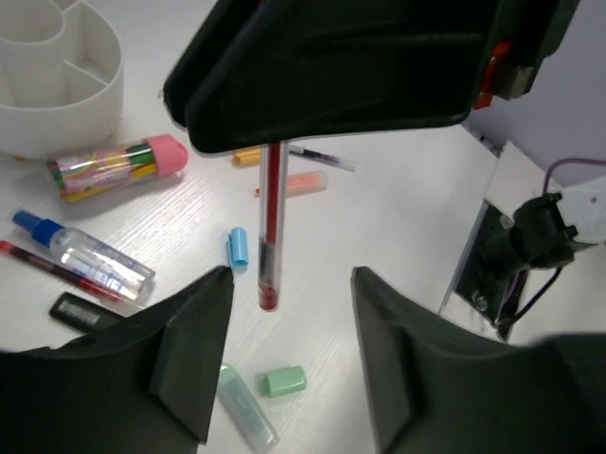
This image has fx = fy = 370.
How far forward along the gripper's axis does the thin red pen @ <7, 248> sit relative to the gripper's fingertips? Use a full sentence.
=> In the gripper's forward direction, the gap from the tips to the thin red pen @ <7, 248> measures 4.4 inches.
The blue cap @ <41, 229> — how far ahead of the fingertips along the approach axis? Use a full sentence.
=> For the fingertips to be even with the blue cap @ <41, 229>, the arm must advance 4.9 inches.
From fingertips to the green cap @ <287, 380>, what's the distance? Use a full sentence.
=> The distance separating the green cap @ <287, 380> from the fingertips is 9.8 inches.
